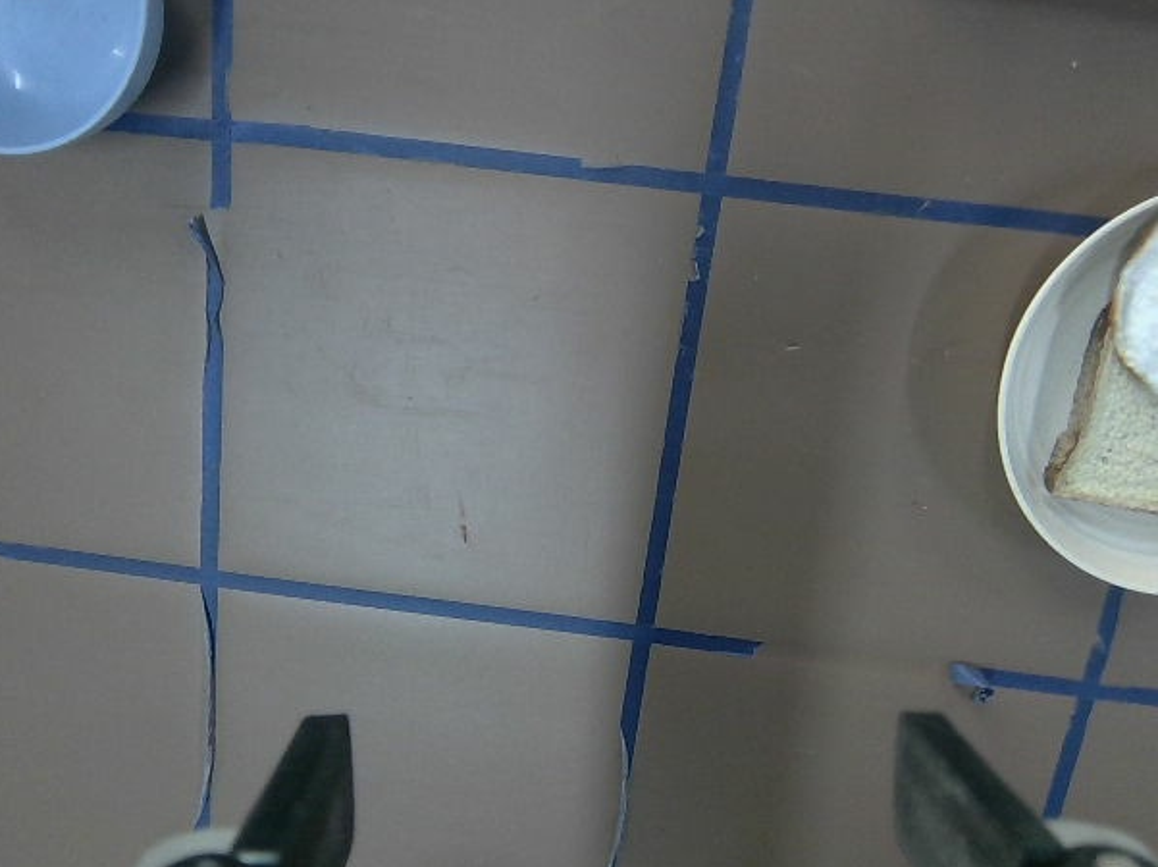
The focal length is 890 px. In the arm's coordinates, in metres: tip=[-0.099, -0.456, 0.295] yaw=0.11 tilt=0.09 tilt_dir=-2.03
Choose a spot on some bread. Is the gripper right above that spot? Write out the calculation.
Bread: pixel (1105, 459)
Going straight down, the gripper lands at: (604, 415)
Error right in the image ≈ 0.239 m
Error up in the image ≈ -0.021 m
Image right, in the arm's axes = (cos(yaw), sin(yaw)) = (cos(0.11), sin(0.11)) = (0.994, 0.110)
Image up, in the arm's axes = (-sin(yaw), cos(yaw)) = (-0.110, 0.994)
Move = error right * image right + error up * image up = 0.239 * (0.994, 0.110) + (-0.021) * (-0.110, 0.994) = (0.240, 0.005) m
Goal = tip + move = (-0.099, -0.456) + (0.240, 0.005) = (0.141, -0.451) m
Length of the move = sqrt(0.240^2 + 0.005^2) = 0.240 m
Lined up (within 0.02 m)? 0.240 >= 0.02, so no
